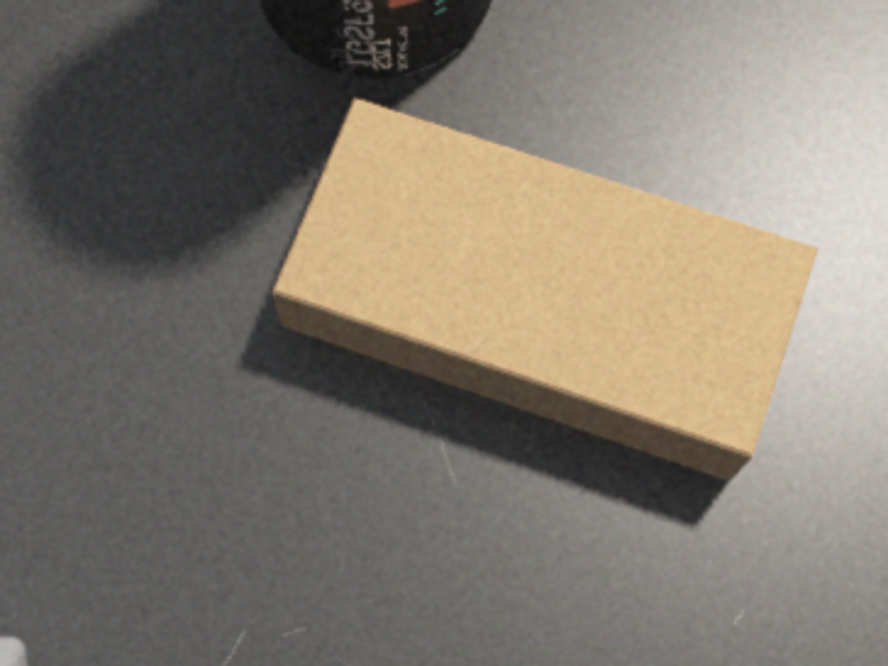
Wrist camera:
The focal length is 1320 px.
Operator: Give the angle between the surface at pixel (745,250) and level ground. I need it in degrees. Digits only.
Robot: 0
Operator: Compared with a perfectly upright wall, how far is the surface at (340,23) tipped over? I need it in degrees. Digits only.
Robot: 0
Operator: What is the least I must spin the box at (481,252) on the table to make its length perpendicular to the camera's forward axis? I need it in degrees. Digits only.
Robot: 20
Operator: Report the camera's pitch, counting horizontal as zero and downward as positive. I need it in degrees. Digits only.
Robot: 69
